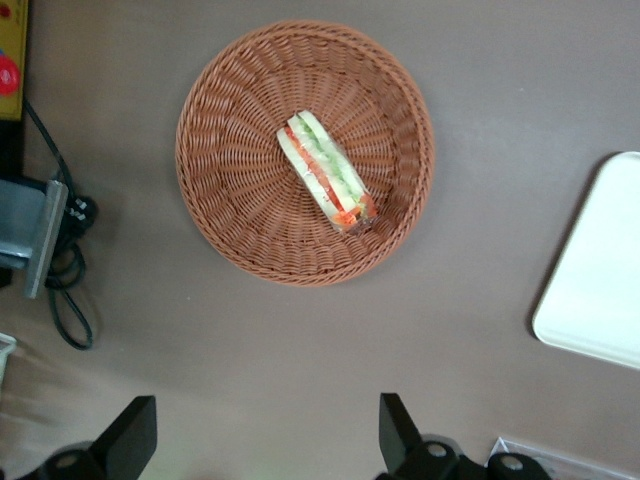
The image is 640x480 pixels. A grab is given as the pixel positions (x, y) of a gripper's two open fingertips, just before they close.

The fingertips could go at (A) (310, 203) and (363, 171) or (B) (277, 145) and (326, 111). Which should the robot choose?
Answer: A

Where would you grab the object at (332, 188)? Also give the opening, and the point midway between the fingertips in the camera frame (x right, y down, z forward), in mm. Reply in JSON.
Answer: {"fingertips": [[305, 197], [356, 156]], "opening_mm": 69, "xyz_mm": [8, -71, 408]}

